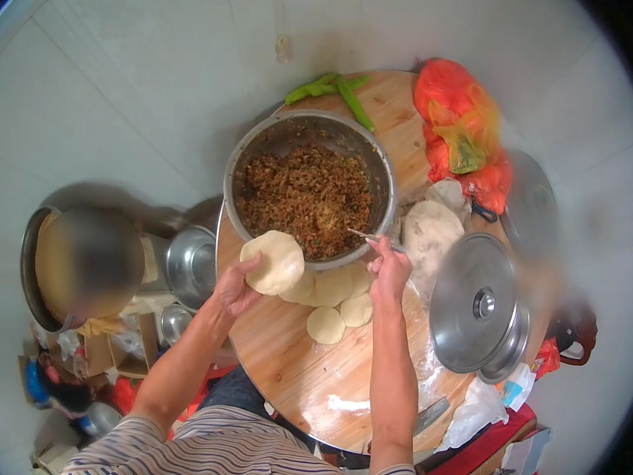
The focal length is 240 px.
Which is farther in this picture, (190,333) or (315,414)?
(315,414)

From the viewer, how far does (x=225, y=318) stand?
373 mm

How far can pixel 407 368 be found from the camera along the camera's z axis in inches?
14.00

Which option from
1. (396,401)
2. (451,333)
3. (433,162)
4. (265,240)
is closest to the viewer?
(396,401)

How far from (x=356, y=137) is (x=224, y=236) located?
0.416 meters

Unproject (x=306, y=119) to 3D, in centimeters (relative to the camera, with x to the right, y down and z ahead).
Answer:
(-2.1, -29.4, 56.0)

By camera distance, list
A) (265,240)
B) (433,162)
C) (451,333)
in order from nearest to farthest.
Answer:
(265,240), (451,333), (433,162)

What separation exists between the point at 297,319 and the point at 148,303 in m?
1.011

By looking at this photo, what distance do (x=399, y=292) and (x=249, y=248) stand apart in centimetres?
28.1

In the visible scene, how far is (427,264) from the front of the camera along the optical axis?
53.8 centimetres

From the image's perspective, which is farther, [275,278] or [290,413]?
[290,413]

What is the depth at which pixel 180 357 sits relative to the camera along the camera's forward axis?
310 mm

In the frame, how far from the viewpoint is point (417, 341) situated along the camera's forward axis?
1.903 feet

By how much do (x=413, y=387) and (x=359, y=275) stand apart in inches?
11.77

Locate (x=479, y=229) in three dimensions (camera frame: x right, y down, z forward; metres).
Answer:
(0.532, -0.029, 0.663)

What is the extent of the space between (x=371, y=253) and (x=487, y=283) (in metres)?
0.337

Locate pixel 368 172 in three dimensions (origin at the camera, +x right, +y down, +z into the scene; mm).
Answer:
(137, -167, 606)

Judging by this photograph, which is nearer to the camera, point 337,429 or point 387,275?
point 387,275

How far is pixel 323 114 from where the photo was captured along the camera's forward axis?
0.558 metres

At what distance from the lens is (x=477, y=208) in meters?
0.651

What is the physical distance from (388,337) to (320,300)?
0.716 feet

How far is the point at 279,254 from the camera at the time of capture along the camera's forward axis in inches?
17.34

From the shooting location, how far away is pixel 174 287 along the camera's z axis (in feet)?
2.992
